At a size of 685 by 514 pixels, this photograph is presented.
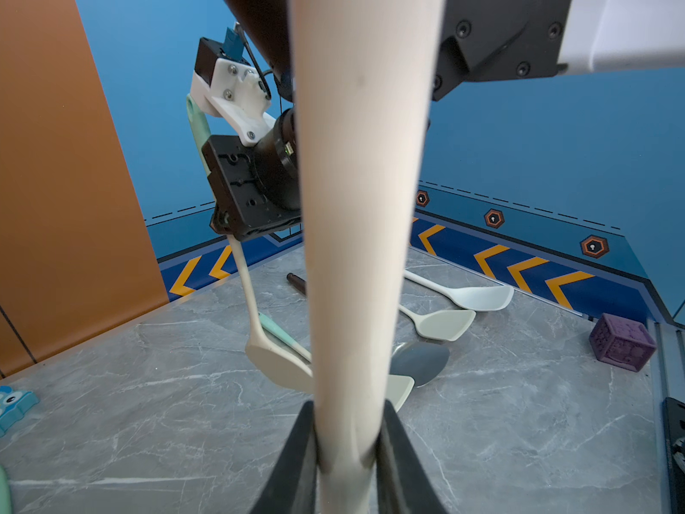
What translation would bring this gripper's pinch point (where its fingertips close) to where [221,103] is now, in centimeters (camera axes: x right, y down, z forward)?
(-9.3, -15.8, 12.1)

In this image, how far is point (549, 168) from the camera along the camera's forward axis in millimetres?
592

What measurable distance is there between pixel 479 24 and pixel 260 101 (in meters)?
0.163

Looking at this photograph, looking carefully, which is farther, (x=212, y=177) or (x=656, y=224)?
(x=656, y=224)

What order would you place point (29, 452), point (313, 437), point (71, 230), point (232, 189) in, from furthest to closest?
point (71, 230) → point (29, 452) → point (232, 189) → point (313, 437)

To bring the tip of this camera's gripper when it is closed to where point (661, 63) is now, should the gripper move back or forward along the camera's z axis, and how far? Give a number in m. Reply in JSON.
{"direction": "forward", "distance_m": 0.039}

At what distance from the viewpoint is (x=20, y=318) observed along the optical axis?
1.462 ft

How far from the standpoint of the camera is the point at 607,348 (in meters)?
0.463

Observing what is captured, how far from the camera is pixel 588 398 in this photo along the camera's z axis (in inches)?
16.42

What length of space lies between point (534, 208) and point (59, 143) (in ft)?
2.819

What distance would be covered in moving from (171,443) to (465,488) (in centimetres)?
34.9

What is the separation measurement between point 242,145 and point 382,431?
7.72 inches

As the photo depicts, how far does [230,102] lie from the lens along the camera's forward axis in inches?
8.86

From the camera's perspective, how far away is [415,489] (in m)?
0.062

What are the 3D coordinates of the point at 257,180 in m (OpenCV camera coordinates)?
(-0.061, -0.052, 0.209)

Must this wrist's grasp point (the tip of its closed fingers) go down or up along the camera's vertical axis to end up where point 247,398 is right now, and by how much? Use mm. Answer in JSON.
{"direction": "down", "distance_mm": 136}

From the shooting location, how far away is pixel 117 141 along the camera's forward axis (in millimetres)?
457

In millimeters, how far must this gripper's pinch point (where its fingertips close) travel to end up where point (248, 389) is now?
377

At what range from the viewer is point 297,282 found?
24.26 inches

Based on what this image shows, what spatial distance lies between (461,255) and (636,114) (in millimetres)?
420

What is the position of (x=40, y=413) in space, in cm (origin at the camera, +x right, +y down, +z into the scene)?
(-39.6, 19.2, 38.8)

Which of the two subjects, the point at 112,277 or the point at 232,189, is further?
the point at 112,277

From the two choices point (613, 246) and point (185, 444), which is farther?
point (613, 246)

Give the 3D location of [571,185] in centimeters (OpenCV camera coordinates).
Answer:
(47.0, -13.8, 57.7)

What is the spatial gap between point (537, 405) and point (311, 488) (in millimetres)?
456

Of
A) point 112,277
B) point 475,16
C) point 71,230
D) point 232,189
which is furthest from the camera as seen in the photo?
point 112,277

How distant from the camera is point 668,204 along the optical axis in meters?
0.500
